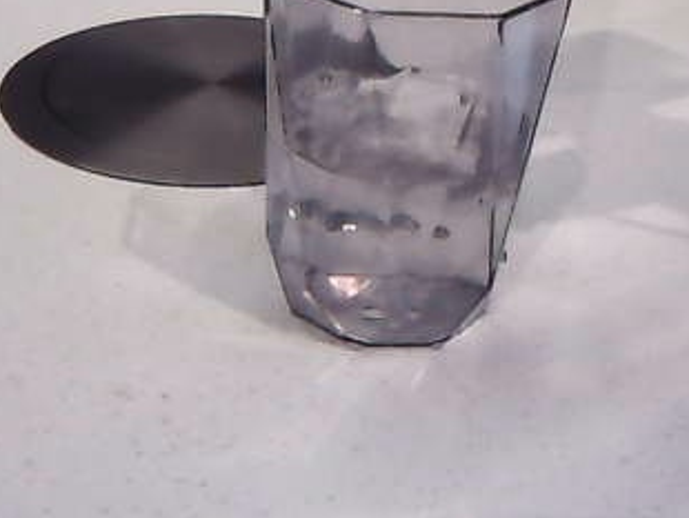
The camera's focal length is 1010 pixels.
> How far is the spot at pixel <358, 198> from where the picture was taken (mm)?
265 millimetres.
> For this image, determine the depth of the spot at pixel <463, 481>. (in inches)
9.8 inches.
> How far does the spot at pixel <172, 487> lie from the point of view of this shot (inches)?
9.5 inches.
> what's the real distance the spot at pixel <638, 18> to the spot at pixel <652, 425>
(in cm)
32.8 centimetres.
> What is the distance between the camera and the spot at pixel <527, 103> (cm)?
25.6 centimetres.
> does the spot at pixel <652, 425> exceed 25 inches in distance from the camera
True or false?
False.
